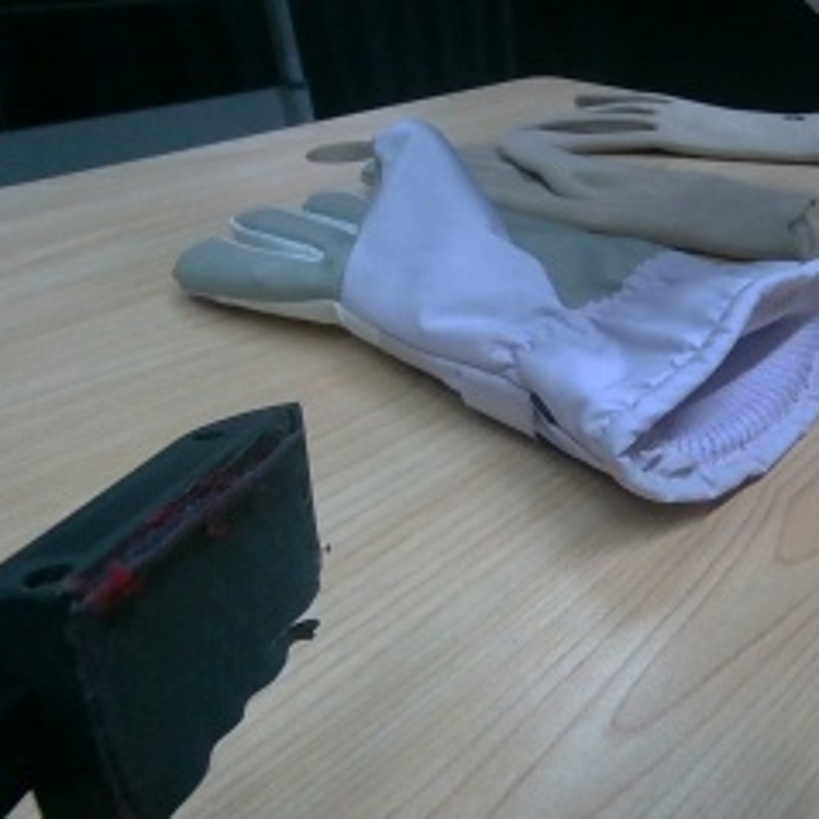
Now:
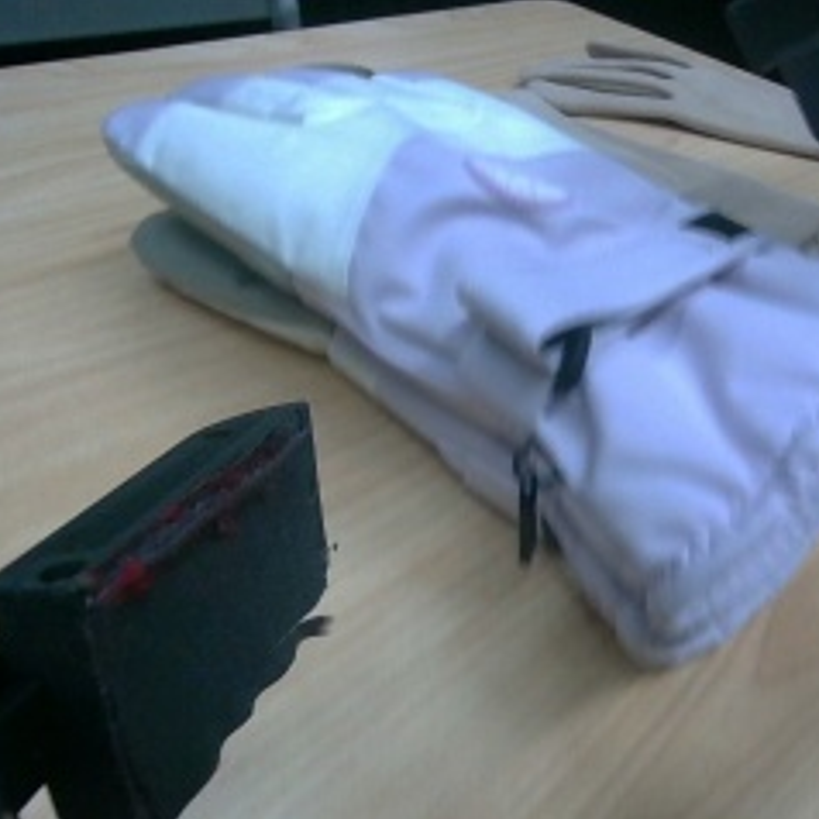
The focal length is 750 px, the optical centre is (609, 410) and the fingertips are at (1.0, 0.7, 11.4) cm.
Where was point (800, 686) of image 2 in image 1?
out of view
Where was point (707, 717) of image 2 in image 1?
[731, 593]
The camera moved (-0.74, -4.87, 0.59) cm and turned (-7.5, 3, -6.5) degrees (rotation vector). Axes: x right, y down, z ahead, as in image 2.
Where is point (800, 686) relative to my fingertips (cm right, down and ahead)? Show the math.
Match in image 1: out of view, so can't triangulate
Depth ≈ 18.0 cm
Right of the camera = (x − centre x) × depth / focal length = (800 − 609) × 18.0 / 750 = 4.6 cm
Down from the camera = (y − centre y) × depth / focal length = (686 − 410) × 18.0 / 750 = 6.6 cm
From the fingertips = (right, down, depth) − fingertips = (4.6, 6.6, 18.0) − (1.0, 0.7, 11.4) = (3.6, 5.9, 6.6) cm
Would the fingertips close on that exact spot? no
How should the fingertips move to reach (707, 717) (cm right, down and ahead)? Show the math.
Match in image 1: (731, 593)
Lens distortion: small
Corrected for the turn = (731, 593) rotated by (7.5, -3, 6.5) degrees = (673, 501)
Shift in y = 501 − 717 = -216 px
Pixels from centre = 501 − 410 = 91 px
Depth = (focal length × move down − pixels from centre × move ahead) / shift = (750 × (-4.87) − 91 × 0.59) / (-216) = (-3652.5 − 53.69) / (-216) = -3706.19 / (-216) = 17.2 cm
Right of the camera = (x − centre x) × depth / focal length = (707 − 609) × 17.2 / 750 = 2.2 cm
Down from the camera = (y − centre y) × depth / focal length = (717 − 410) × 17.2 / 750 = 7.0 cm
From the fingertips = (right, down, depth) − fingertips = (2.2, 7.0, 17.2) − (1.0, 0.7, 11.4) = (1.2, 6.3, 5.8) cm
Would the fingertips close on that exact spot? no
